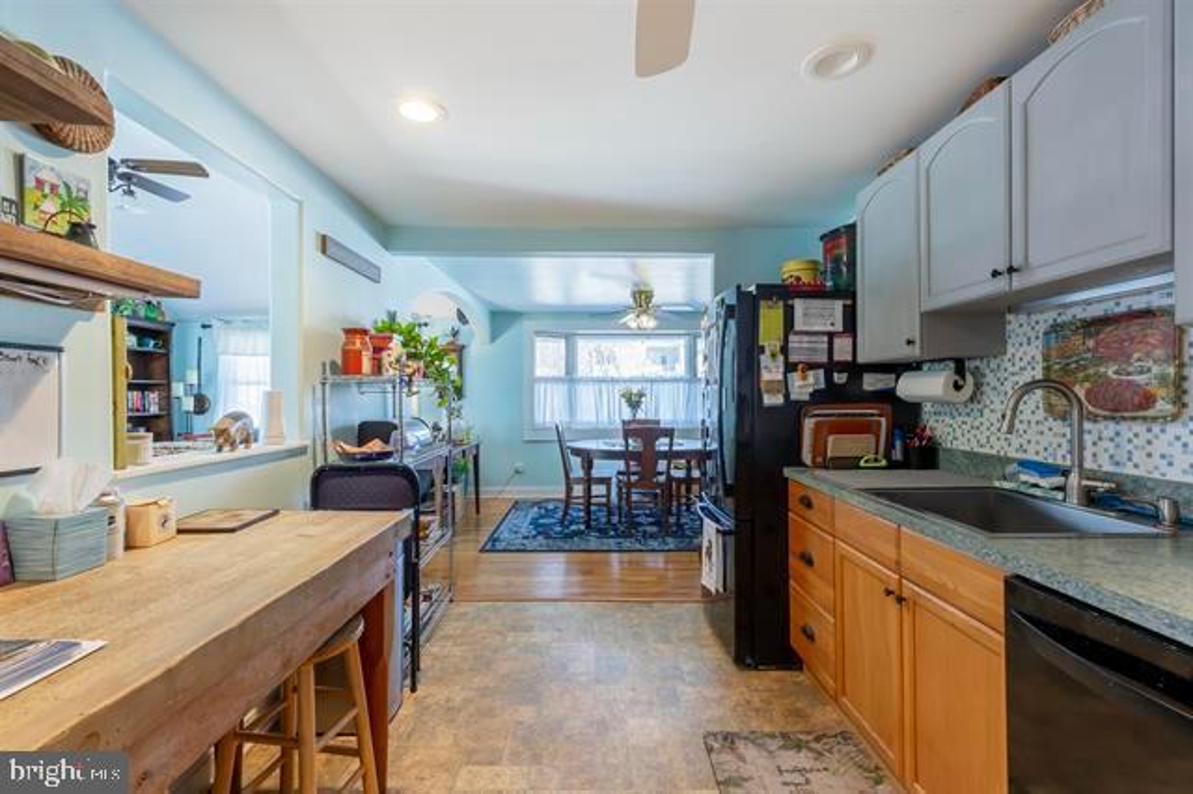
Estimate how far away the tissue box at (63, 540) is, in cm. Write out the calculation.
Edges: (9, 551), (108, 539)
Physical span ≈ 21.2 cm
Span in pixels = √((108 - 9)² + (551 - 539)²) = 100 px
Focal length ≈ 510 px
Depth = focal length · physical span / span in pixels = 510 · 21.2 / 100 = 108.1 cm
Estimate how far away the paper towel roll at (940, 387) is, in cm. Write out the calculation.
Edges: (895, 386), (975, 387)
Physical span ≈ 31.0 cm
Span in pixels = √((975 - 895)² + (387 - 386)²) = 80 px
Depth = focal length · physical span / span in pixels = 510 · 31.0 / 80 = 197.6 cm
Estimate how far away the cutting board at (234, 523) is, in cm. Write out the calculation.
Edges: (178, 519), (269, 518)
Physical span ≈ 27.7 cm
Span in pixels = √((269 - 178)² + (519 - 518)²) = 91 px
Depth = focal length · physical span / span in pixels = 510 · 27.7 / 91 = 155.2 cm
